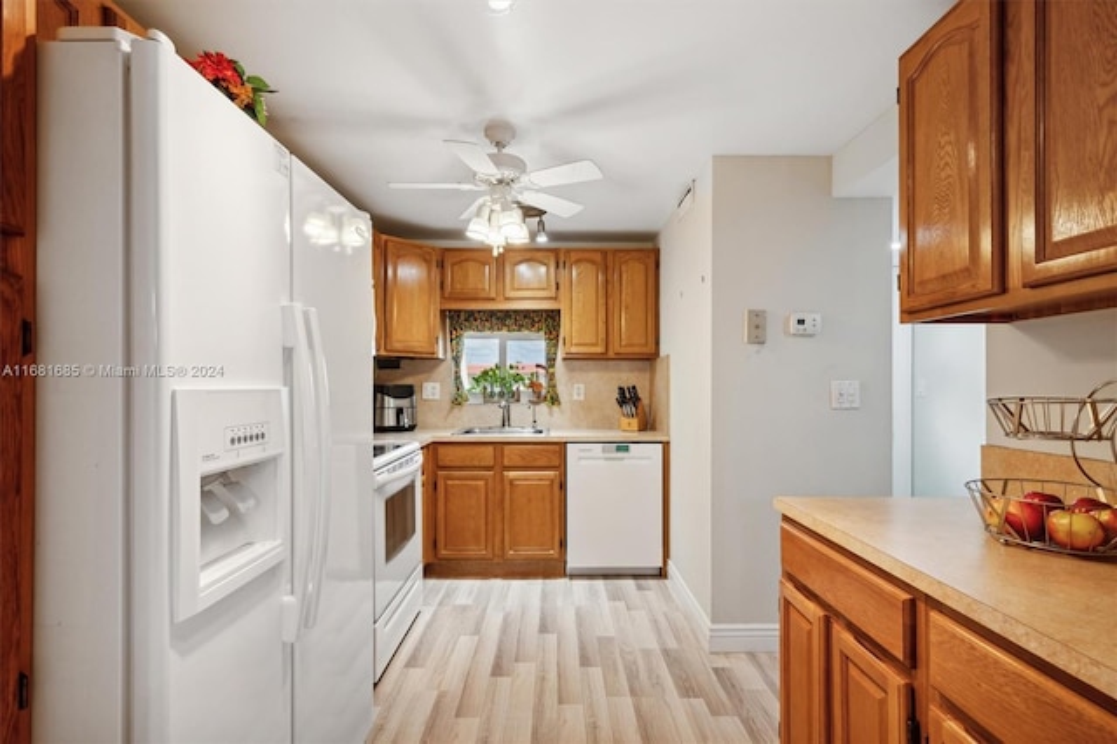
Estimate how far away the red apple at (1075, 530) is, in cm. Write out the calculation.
Endpoints: (1046, 526), (1105, 536)
True size: about 11.4 cm
Size in the image = sqrt((1105 - 1046)^2 + (536 - 526)^2) = 60 px
Focal length: about 540 px
Depth = focal length * true size / size in the image = 540 * 11.4 / 60 = 102.6 cm
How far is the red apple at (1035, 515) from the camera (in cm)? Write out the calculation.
Endpoints: (1007, 507), (1062, 507)
True size: about 11.2 cm
Size in the image = 1062 - 1007 = 55 px
Depth = focal length * true size / size in the image = 540 * 11.2 / 55 = 110.0 cm
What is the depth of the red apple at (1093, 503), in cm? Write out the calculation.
Endpoints: (1068, 507), (1113, 507)
True size: about 9.0 cm
Size in the image = 1113 - 1068 = 45 px
Depth = focal length * true size / size in the image = 540 * 9.0 / 45 = 108.0 cm
